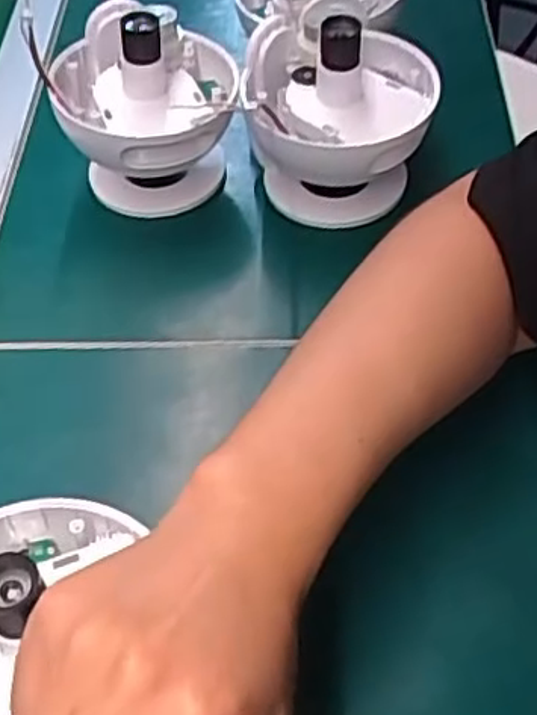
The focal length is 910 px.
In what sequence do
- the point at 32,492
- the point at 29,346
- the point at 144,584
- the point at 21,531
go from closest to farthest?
the point at 144,584 → the point at 21,531 → the point at 32,492 → the point at 29,346

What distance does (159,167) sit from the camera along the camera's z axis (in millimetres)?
559

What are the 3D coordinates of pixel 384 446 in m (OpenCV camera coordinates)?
(0.048, 0.037, 0.378)

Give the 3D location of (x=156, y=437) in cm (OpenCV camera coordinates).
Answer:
(-6.1, 4.4, 49.0)

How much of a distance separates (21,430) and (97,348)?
6.5 cm

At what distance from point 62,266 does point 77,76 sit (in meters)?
0.121

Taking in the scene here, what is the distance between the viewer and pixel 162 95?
1.864 ft

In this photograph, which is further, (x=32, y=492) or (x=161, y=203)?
(x=161, y=203)

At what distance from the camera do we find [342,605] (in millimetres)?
415

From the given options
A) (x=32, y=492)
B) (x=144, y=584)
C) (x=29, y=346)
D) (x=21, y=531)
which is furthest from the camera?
(x=29, y=346)

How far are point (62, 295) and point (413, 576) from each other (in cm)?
27.3

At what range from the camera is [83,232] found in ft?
1.936

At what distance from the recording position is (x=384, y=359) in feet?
1.261

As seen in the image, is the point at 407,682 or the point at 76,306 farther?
the point at 76,306

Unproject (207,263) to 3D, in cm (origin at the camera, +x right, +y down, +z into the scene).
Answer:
(-3.9, -6.0, 58.6)

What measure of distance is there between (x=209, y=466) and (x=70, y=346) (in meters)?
0.211

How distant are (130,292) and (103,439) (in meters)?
0.111

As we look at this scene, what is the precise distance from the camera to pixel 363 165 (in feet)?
1.744

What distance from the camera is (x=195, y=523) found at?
1.062 ft

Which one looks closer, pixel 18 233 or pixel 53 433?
pixel 53 433

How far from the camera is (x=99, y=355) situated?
52.6 centimetres

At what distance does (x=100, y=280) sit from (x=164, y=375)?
0.094 metres

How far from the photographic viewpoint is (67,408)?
0.506 meters
